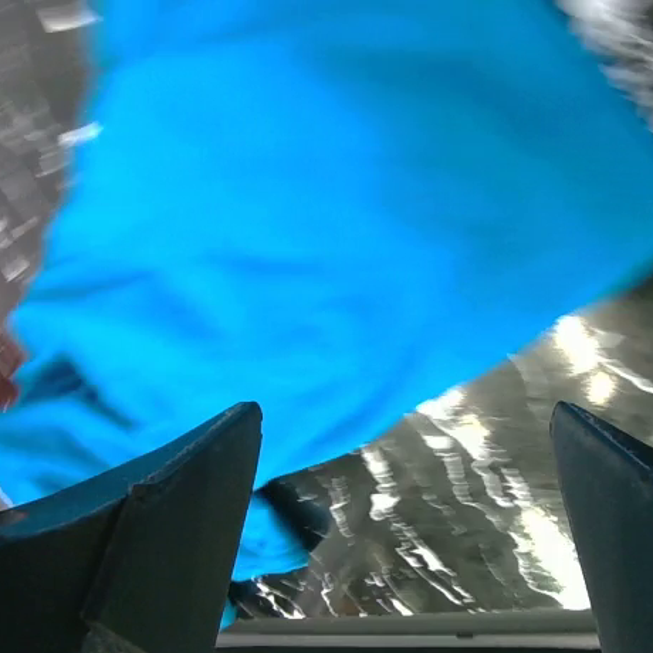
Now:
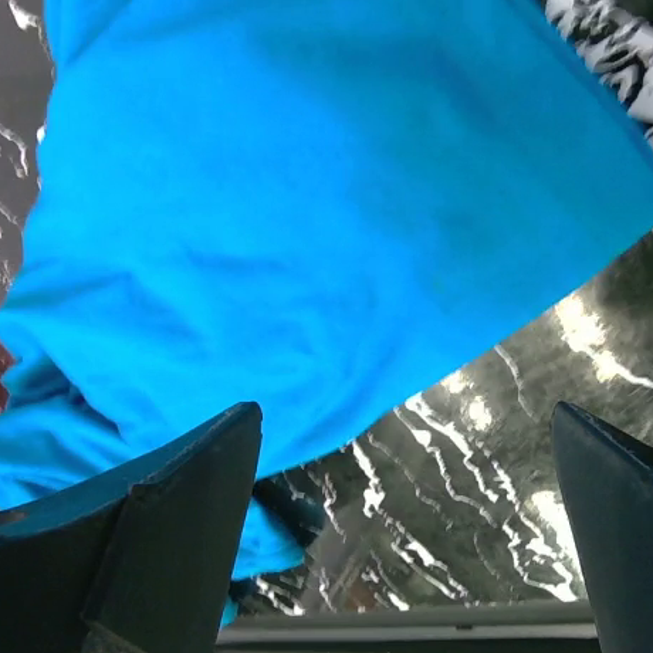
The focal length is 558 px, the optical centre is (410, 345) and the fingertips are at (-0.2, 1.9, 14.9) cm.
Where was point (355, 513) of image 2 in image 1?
[362, 516]
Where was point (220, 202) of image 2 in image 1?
[256, 204]
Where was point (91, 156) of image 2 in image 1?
[125, 159]
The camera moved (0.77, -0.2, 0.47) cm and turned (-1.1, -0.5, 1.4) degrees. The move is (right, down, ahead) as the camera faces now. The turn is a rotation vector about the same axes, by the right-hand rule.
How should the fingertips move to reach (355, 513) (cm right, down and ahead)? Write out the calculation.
In image 1: (362, 516)
Lens distortion: small
Without the rotation = (362, 516) rotated by (1.1, 0.5, -1.4) degrees = (371, 505)
Parallax in x = 371 − 355 = 16 px
Pixels from centre = 371 − 410 = -39 px
Depth = (focal length × move right − pixels from centre × move ahead) / parallax = (558 × 0.77 − (-39) × 0.47) / 16 = (429.66 − (-18.33)) / 16 = 447.99 / 16 = 28.0 cm
Right of the camera = (x − centre x) × depth / focal length = (355 − 410) × 28.0 / 558 = -2.8 cm
Down from the camera = (y − centre y) × depth / focal length = (513 − 345) × 28.0 / 558 = 8.4 cm
From the fingertips = (right, down, depth) − fingertips = (-2.8, 8.4, 28.0) − (-0.2, 1.9, 14.9) = (-2.6, 6.5, 13.1) cm
If I closed now, would that point be between the fingertips? no
